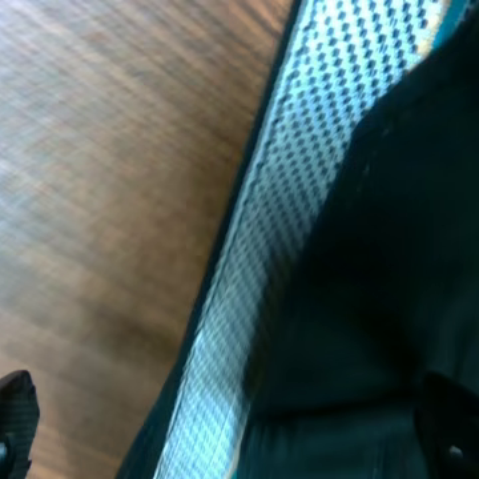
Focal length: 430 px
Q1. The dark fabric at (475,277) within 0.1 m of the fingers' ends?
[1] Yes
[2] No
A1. [1] Yes

